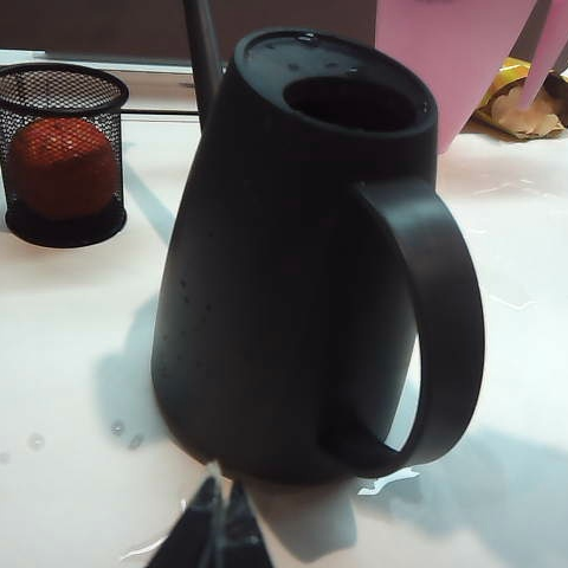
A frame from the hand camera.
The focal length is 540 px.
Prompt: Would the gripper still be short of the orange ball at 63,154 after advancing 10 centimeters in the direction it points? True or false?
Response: True.

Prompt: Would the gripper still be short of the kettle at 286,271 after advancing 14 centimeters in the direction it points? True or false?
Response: False.

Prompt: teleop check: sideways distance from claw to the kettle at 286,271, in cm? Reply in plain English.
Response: I need to move sideways to line up with the kettle at 286,271, and the move is 1.3 centimeters right.

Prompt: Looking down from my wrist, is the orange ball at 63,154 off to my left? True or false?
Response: True.

